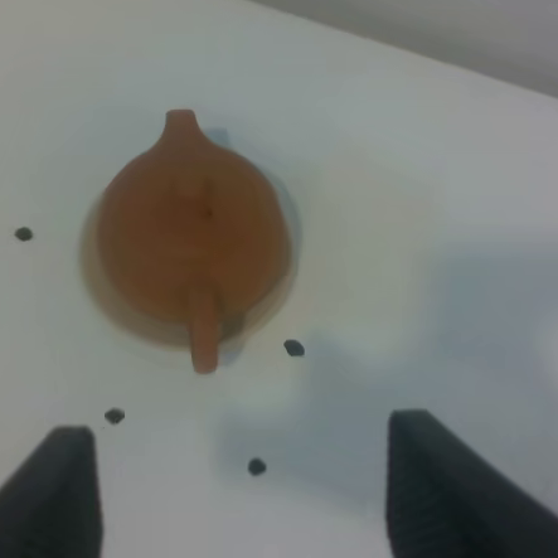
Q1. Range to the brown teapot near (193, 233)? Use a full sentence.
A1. The estimated depth of the brown teapot near (193, 233) from the camera is 36.9 cm.

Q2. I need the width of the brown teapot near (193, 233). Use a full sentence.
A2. The brown teapot near (193, 233) has a width of 10.0 cm.

